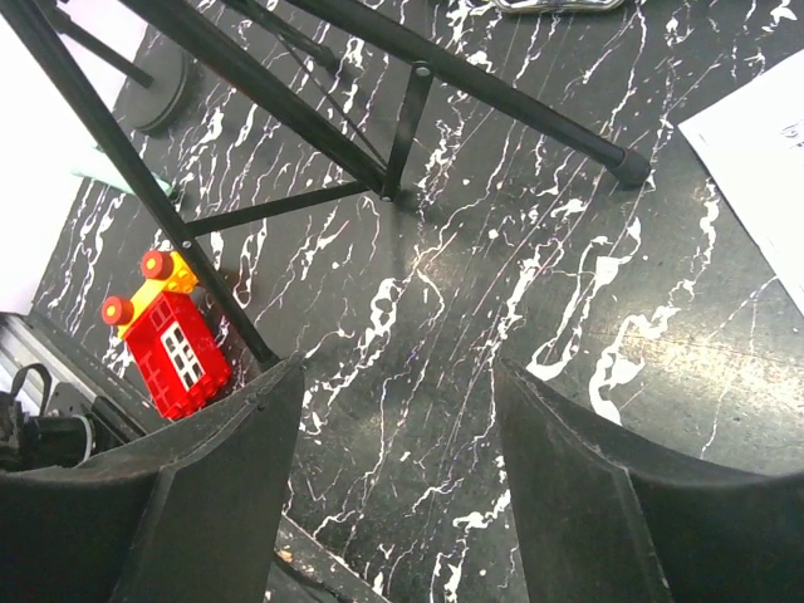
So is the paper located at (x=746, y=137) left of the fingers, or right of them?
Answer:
Right.
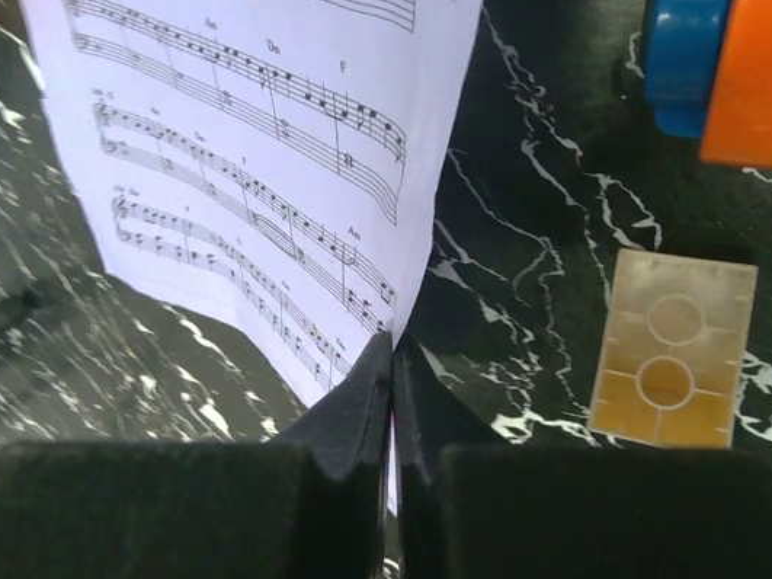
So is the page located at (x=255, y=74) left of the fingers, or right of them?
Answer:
Left.
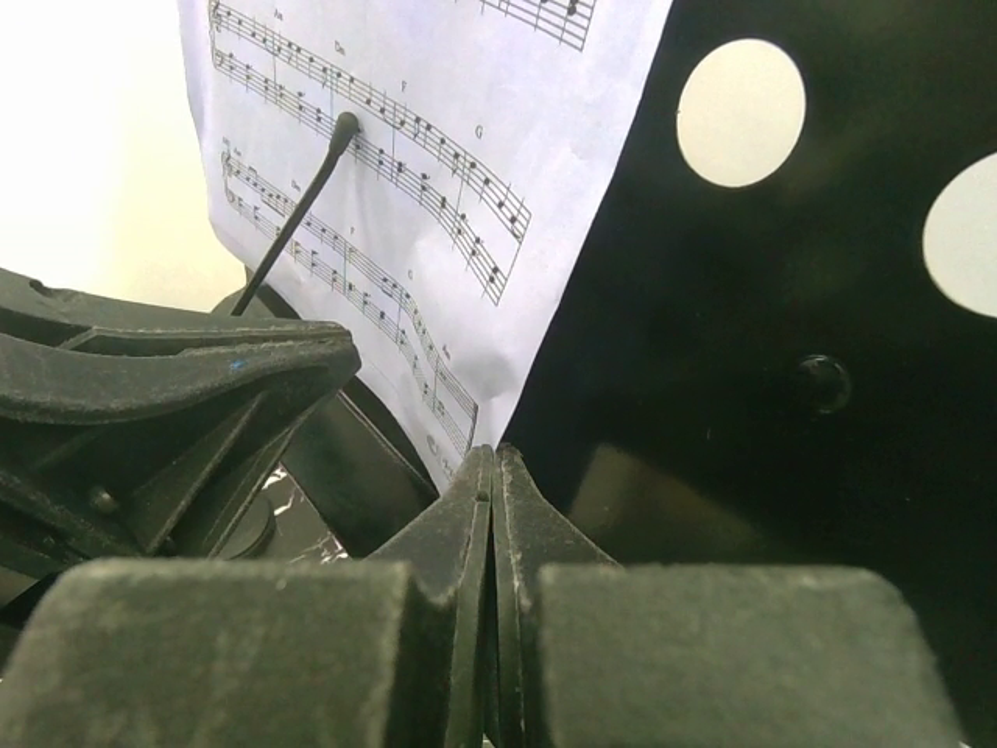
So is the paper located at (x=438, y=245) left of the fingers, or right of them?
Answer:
Left.
